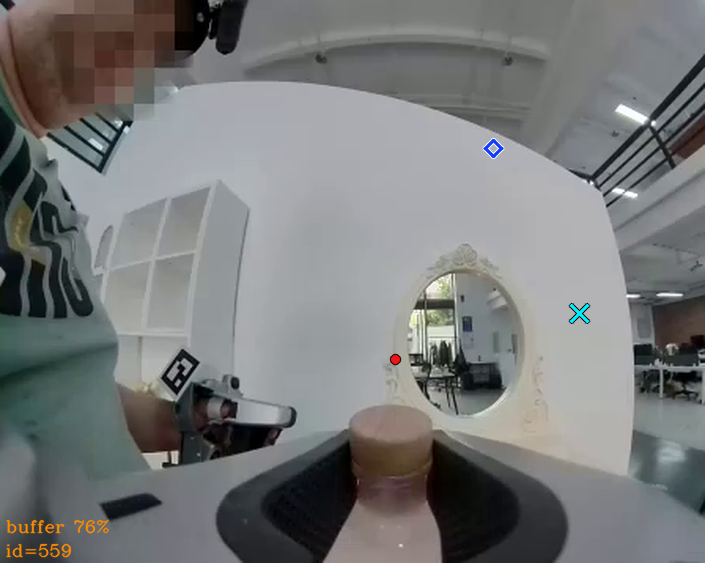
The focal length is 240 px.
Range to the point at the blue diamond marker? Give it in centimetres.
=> 104.1 cm
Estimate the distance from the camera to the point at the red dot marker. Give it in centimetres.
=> 82.4 cm
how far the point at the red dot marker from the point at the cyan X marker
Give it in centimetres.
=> 83.4 cm
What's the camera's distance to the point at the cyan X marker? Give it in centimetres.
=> 73.6 cm
